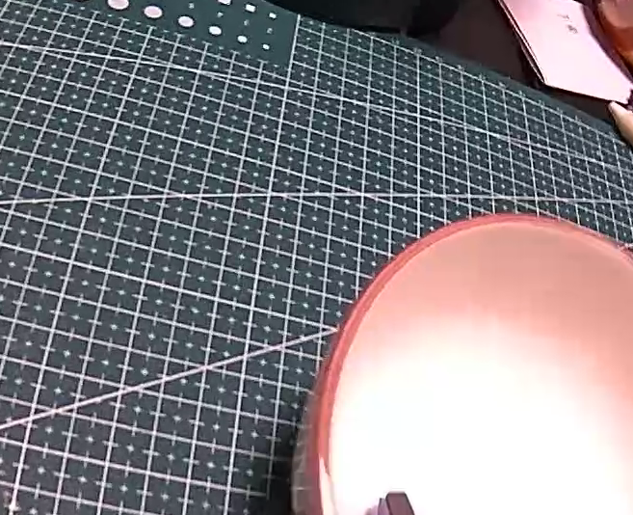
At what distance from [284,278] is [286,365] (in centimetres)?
2.6

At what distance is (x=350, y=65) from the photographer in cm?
25.8

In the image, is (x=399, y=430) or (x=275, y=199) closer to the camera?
(x=399, y=430)

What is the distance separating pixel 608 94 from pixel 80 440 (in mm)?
282

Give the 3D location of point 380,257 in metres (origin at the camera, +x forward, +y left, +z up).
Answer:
(0.217, -0.019, 0.000)

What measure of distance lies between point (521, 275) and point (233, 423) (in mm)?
78

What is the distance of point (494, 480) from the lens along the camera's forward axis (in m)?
0.16

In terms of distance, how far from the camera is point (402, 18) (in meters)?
0.27

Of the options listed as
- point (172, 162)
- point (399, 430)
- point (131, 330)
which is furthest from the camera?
point (172, 162)

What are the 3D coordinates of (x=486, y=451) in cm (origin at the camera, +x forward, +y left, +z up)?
(15.9, -3.9, -4.5)

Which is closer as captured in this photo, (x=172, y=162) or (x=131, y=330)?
(x=131, y=330)

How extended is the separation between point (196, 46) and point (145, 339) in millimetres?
109

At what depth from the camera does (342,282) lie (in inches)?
8.15

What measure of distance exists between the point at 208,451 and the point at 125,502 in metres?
0.02

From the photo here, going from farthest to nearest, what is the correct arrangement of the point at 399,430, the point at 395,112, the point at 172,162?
1. the point at 395,112
2. the point at 172,162
3. the point at 399,430

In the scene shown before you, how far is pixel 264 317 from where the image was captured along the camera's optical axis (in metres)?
0.19

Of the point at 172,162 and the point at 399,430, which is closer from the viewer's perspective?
the point at 399,430

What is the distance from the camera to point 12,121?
192mm

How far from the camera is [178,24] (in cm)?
23.6

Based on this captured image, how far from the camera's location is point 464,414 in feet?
0.52

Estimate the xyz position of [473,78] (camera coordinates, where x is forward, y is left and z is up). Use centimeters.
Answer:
(28.4, -6.3, 7.4)

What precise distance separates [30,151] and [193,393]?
0.08 meters

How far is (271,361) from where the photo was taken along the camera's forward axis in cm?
18.6
